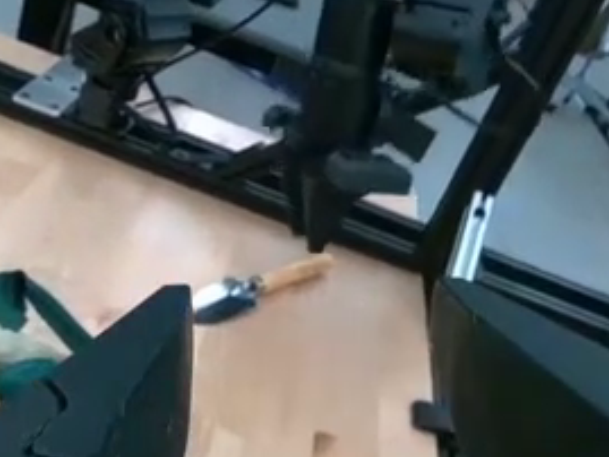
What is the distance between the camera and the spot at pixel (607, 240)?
329.8 cm or so.
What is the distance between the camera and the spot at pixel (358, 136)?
56.8 cm or so.
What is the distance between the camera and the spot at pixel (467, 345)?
9.6 cm or so.
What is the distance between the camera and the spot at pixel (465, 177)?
70.1 cm or so.
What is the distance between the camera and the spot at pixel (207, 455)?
46.7 cm or so.
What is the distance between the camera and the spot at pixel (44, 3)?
101.5 cm or so.
